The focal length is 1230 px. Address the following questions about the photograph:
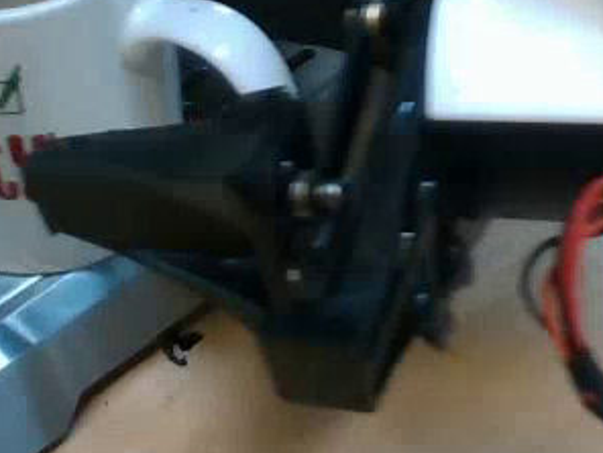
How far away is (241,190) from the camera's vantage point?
0.746 ft

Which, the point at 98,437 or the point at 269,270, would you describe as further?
the point at 98,437

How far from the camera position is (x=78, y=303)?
13.53 inches

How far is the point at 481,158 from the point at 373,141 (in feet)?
0.072

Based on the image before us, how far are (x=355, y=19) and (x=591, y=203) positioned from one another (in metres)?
0.059

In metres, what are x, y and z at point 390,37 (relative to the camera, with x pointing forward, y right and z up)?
(0.243, 0.017, 0.037)

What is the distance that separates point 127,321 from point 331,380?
145 millimetres

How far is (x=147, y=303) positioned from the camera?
0.358 m

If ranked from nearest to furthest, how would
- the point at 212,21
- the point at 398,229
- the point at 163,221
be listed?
1. the point at 398,229
2. the point at 163,221
3. the point at 212,21

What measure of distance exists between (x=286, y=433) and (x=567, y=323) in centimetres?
15.1

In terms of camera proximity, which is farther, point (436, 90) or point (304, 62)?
point (304, 62)

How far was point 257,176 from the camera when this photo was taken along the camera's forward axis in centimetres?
22.6

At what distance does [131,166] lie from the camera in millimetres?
247

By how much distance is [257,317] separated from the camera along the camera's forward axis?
0.786 ft

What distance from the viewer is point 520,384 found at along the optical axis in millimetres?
390

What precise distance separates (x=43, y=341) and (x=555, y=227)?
7.32 inches

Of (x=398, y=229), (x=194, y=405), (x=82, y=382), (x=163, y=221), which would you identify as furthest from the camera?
(x=194, y=405)

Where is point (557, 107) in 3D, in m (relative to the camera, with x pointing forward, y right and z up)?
(0.225, 0.047, 0.022)

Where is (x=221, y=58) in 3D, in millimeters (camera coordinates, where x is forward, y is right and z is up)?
(282, -18, 38)

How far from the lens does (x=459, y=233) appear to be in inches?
10.09

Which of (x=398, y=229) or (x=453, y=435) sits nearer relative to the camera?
(x=398, y=229)

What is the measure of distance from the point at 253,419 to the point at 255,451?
1.1 cm

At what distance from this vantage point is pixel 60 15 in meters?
0.271
